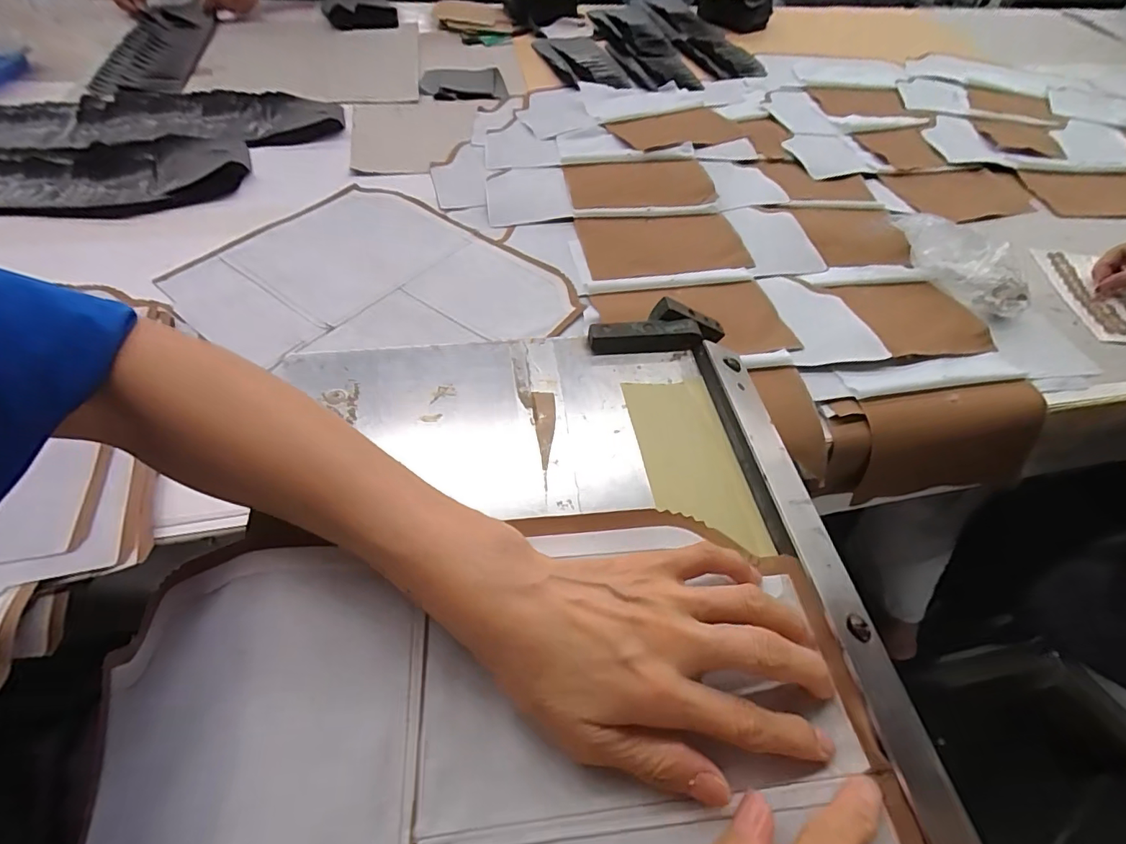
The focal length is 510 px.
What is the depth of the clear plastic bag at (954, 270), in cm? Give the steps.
Opposite edges: (890, 215), (1026, 307)
Physical span ≈ 19.8 cm
Span in the image = √((1026 - 890)² + (307 - 215)²) = 164 px
Depth = focal length · physical span / span in the image = 510 · 19.8 / 164 = 61.6 cm
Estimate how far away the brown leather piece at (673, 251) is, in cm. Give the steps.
Opposite edges: (582, 250), (744, 245)
Physical span ≈ 20.6 cm
Span in the image = √((744 - 582)² + (250 - 245)²) = 162 px
Depth = focal length · physical span / span in the image = 510 · 20.6 / 162 = 64.9 cm
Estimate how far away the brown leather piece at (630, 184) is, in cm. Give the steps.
Opposite edges: (568, 188), (712, 181)
Physical span ≈ 20.5 cm
Span in the image = √((712 - 568)² + (188 - 181)²) = 144 px
Depth = focal length · physical span / span in the image = 510 · 20.5 / 144 = 72.6 cm
